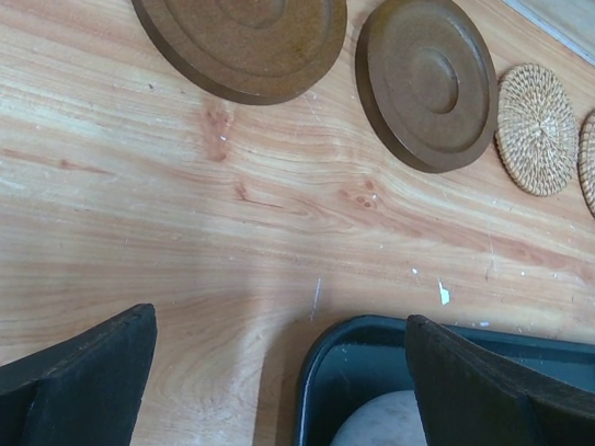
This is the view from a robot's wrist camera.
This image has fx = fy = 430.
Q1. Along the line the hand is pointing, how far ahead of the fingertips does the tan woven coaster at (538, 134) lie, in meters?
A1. Around 0.193 meters.

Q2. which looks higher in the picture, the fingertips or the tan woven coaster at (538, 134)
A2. The tan woven coaster at (538, 134).

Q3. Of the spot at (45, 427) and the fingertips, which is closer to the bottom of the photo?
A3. The spot at (45, 427).

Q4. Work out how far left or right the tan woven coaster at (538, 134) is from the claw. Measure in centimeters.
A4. 18.4 centimeters right.

